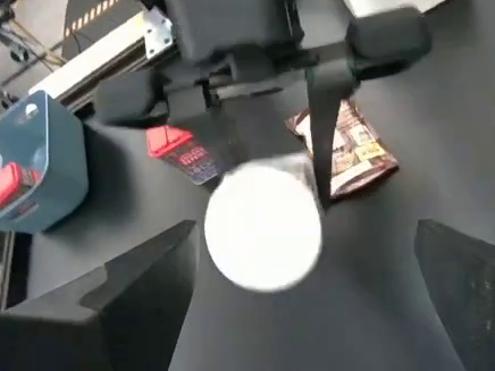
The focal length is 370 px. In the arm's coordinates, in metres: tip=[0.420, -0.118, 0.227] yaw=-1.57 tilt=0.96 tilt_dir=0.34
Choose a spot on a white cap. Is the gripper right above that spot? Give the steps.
White cap: at (262, 226)
Going straight down, the gripper lands at: (410, 326)
Gap right in the image ≈ -0.025 m
Gap up in the image ≈ 0.013 m
Image right, in the arm's axes = (cos(yaw), sin(yaw)) = (cos(-1.57), sin(-1.57)) = (0.001, -1.000)
Image up, in the arm's axes = (-sin(yaw), cos(yaw)) = (1.000, 0.001)
Move = gap right × image right + gap up × image up = -0.025 × (0.001, -1.000) + 0.013 × (1.000, 0.001) = (0.013, 0.025) m
Target = tip + move = (0.420, -0.118) + (0.013, 0.025) = (0.433, -0.093) m
Distance to move = √(0.013² + 0.025²) = 0.028 m
Lined up (within 0.02 m)? 0.028 ≥ 0.02, so no
